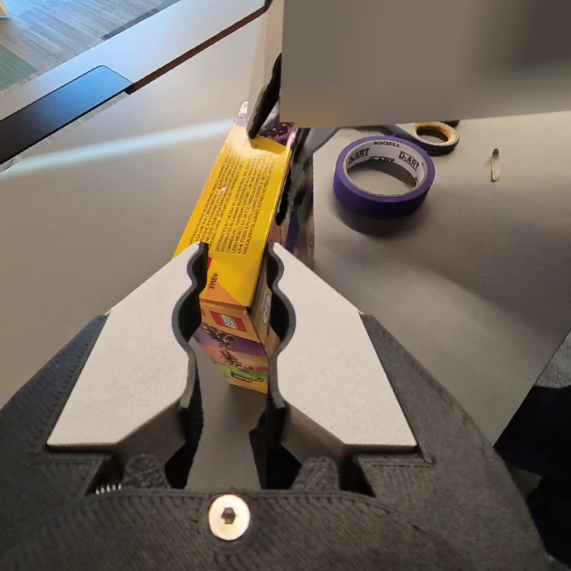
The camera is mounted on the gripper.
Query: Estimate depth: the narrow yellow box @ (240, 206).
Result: around 16.3 cm
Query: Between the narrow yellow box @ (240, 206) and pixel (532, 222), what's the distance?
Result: around 31.8 cm
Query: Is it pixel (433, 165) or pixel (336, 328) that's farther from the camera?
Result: pixel (433, 165)
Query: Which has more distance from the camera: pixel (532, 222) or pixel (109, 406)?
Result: pixel (532, 222)
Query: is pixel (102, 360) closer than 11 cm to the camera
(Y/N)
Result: Y
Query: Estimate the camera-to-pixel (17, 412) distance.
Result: around 6.3 cm
